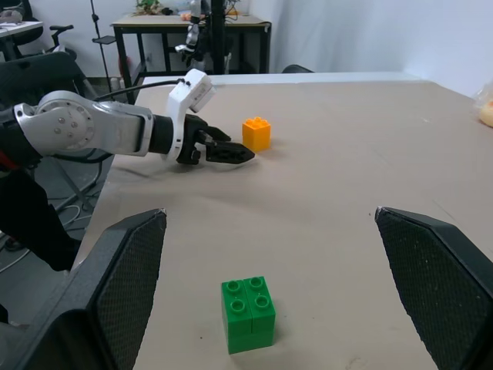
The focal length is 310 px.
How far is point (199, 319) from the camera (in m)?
0.223
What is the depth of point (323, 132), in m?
0.524
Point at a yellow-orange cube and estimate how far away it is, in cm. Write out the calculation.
Pixel: (256, 132)
Opposite edges: (256, 117), (256, 152)
Span in pixels = 152 - 117 = 35 px
Real span ~ 5.1 cm
Depth = focal length * real span / span in pixels = 310 * 5.1 / 35 = 45.2 cm
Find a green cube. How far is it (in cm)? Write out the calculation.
Pixel: (248, 312)
Opposite edges: (244, 279), (254, 349)
Span in pixels = sqrt((254 - 244)**2 + (349 - 279)**2) = 71 px
Real span ~ 4.7 cm
Depth = focal length * real span / span in pixels = 310 * 4.7 / 71 = 20.5 cm
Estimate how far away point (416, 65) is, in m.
0.928
